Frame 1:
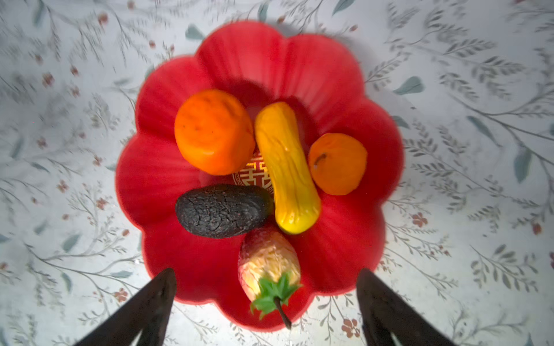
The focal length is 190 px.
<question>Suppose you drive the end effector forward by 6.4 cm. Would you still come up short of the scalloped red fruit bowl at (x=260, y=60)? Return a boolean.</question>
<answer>true</answer>
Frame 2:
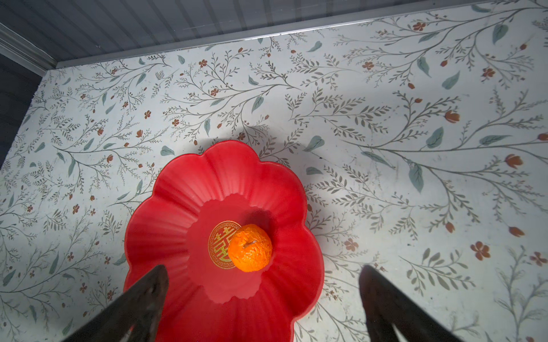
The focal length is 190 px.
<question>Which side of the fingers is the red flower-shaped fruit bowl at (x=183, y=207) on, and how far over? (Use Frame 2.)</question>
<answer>Should be 11.8 cm to the left.</answer>
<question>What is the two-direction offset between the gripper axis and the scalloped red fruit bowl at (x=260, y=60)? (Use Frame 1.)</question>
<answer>Slide 0.4 cm to the left and 9.1 cm up.</answer>
